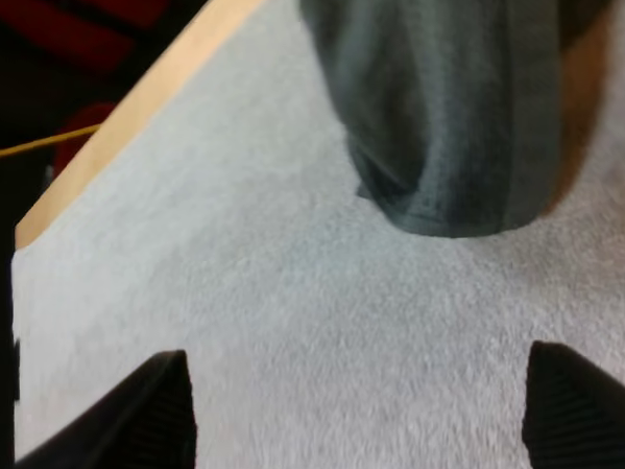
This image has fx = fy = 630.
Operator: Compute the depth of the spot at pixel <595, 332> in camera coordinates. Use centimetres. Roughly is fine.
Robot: The depth is 25 centimetres.
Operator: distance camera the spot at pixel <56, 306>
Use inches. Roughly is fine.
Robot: The camera is 26 inches from the spot at pixel <56, 306>.
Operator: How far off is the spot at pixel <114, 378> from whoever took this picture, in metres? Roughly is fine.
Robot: Looks like 0.54 metres.
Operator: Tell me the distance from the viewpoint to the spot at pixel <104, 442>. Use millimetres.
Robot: Looks like 78 millimetres.
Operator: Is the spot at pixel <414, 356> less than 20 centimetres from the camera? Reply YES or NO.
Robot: NO
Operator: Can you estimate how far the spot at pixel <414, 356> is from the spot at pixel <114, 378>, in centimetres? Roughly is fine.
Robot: roughly 32 centimetres
